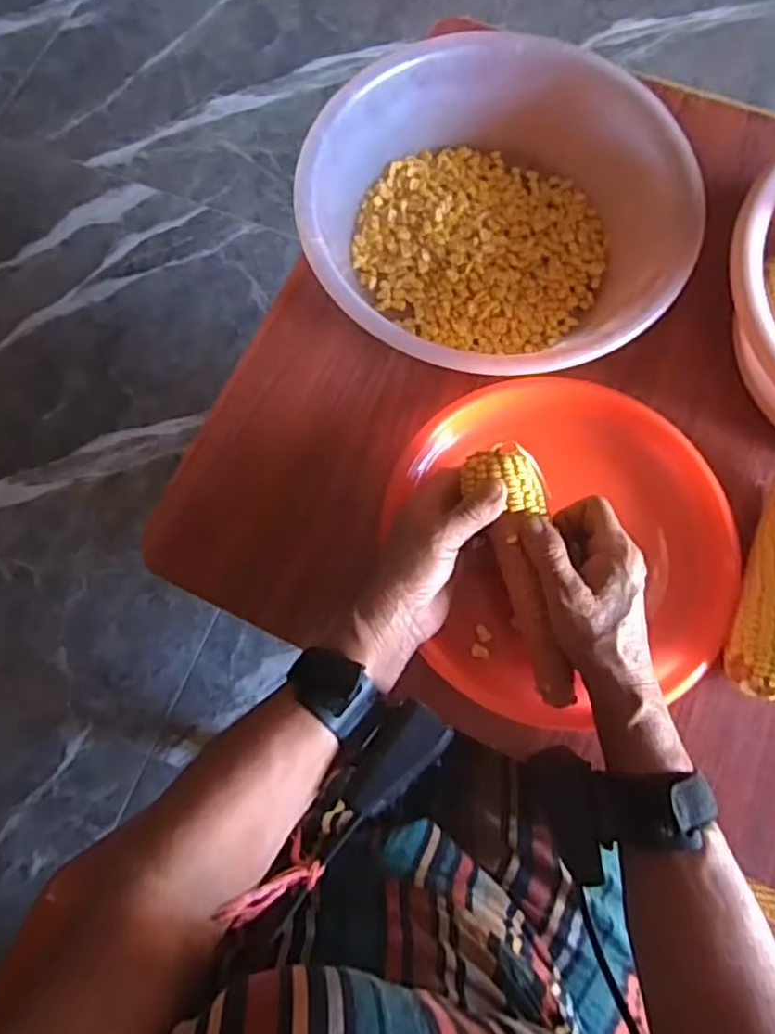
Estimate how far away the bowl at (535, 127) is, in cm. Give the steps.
Opposite edges: (292, 203), (706, 203)
Physical span ~ 31.8 cm
Span in pixels = 706 - 292 = 414 px
Focal length ~ 670 px
Distance = focal length * physical span / span in pixels = 670 * 31.8 / 414 = 51.5 cm
